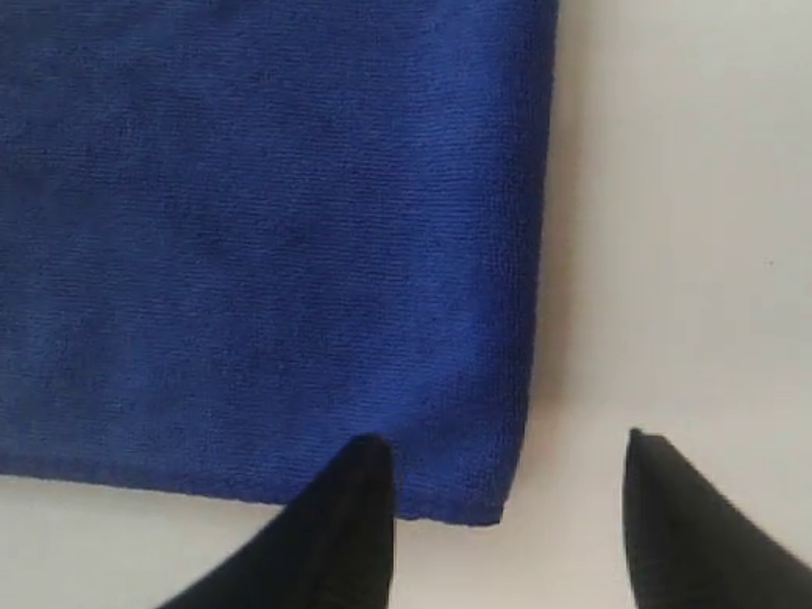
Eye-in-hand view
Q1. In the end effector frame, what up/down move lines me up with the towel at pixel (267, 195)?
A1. A correction of 2.7 centimeters up.

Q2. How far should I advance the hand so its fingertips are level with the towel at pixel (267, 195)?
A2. The towel at pixel (267, 195) is 7.9 centimeters ahead.

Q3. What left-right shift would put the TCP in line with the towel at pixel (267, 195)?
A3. Around 5.7 centimeters left.

